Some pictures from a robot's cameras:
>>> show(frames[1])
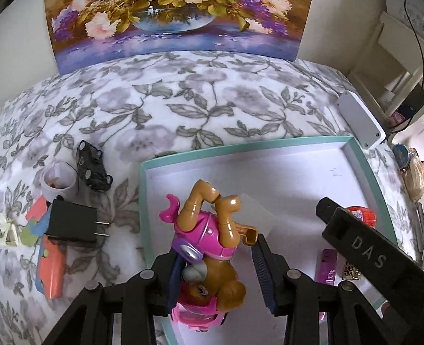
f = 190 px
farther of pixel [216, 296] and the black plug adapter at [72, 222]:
black plug adapter at [72, 222]
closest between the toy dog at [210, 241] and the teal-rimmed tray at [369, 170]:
toy dog
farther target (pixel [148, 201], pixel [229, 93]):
pixel [229, 93]
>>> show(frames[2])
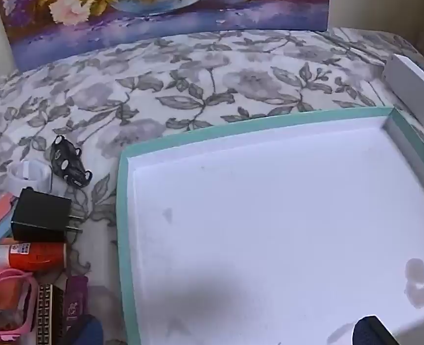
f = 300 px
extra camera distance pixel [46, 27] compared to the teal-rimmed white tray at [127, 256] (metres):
0.248
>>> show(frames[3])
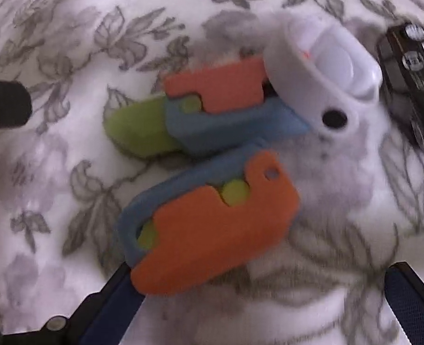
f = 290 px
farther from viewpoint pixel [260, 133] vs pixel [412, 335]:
pixel [260, 133]
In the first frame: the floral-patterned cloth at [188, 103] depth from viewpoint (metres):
0.262
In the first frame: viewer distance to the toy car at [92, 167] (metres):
0.175
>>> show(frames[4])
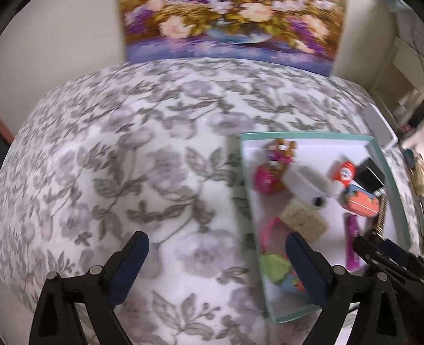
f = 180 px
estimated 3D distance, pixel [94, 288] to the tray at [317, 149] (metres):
0.313
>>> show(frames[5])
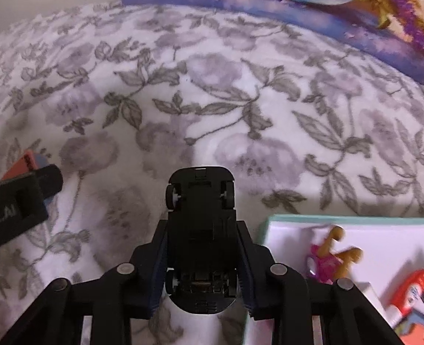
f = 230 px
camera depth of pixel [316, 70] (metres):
0.242
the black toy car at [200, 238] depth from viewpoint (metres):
0.103
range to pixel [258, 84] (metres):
0.224
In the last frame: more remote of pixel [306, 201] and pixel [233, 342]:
pixel [306, 201]
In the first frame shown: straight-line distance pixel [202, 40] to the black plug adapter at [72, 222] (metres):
0.400
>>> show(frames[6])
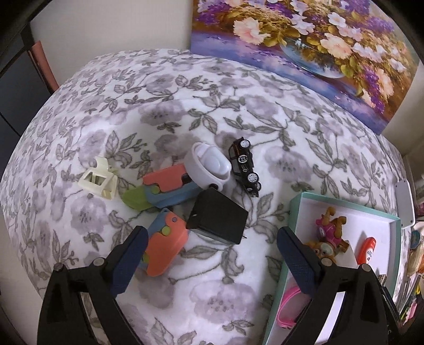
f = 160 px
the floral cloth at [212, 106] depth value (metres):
0.248
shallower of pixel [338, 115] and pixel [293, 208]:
pixel [293, 208]
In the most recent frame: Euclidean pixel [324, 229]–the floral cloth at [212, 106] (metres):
0.242
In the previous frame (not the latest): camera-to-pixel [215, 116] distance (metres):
0.210
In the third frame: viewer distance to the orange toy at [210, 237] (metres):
0.092
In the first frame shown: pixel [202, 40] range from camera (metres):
0.333
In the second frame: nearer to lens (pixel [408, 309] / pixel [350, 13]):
pixel [408, 309]
